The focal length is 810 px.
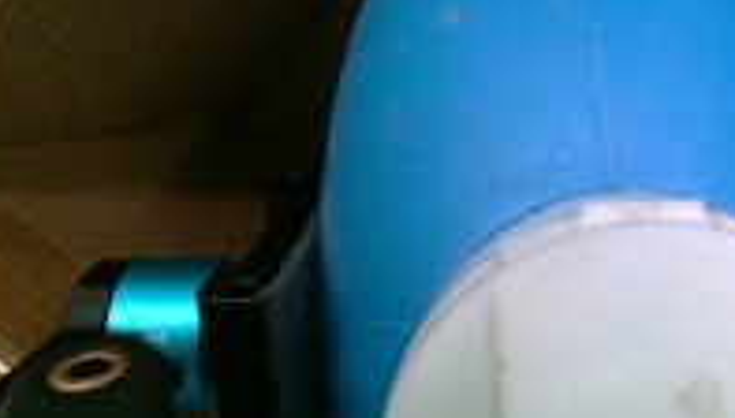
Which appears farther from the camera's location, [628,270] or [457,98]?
[457,98]

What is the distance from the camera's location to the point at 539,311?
61mm

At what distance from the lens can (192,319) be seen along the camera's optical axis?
0.285 feet

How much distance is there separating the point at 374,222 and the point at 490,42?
2.2cm

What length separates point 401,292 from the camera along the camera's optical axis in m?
0.083

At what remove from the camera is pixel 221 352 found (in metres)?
0.084

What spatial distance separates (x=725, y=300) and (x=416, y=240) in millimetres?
33

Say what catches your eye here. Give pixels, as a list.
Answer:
- white cap (591,244)

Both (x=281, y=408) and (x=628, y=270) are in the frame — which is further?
(x=281, y=408)

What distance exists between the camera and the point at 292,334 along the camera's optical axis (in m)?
0.088

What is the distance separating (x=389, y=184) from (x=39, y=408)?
0.037 meters

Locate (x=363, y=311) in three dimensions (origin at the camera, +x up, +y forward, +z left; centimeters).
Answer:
(-1.1, 8.7, 0.0)

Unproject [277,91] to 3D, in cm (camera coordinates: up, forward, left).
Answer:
(3.4, 24.4, 2.5)

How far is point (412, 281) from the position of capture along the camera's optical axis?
0.269ft

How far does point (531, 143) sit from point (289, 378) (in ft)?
0.115

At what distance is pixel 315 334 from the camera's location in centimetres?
9.4

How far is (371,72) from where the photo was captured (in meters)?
0.093
